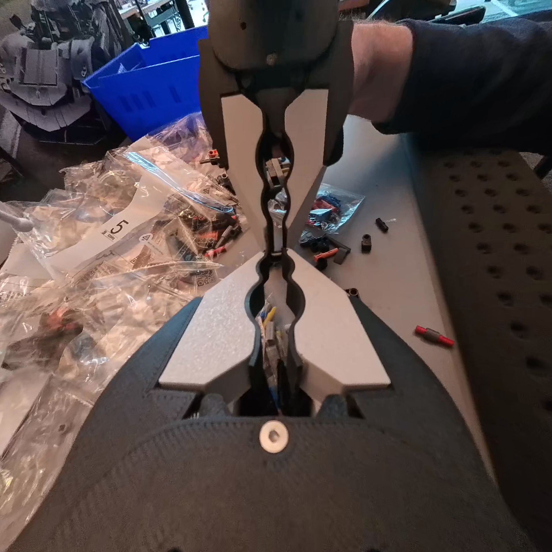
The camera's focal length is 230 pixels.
Q1. How much distance separates the camera from the grey table at (387, 283)?
A1. About 19.8 centimetres from the camera.

Q2. What's the range from the camera to the red-grey pin at (435, 336)?
A2. Somewhere near 16.2 centimetres.

Q3. Compared with the surface at (540, 400), is the black perforated mat at (492, 239) closer to the camera? Return a boolean.
A3. False

Q4. Tell me if the surface at (188, 42) is beyond 100 centimetres from the camera. Return a boolean.
A4. False

Q5. How far does the surface at (464, 379) lie from the point of view of this shot?
A5. The depth is 15.1 centimetres.

Q6. How far does the blue bin at (144, 88) lie from the point of view of this shot?
A6. Depth: 36.7 centimetres.

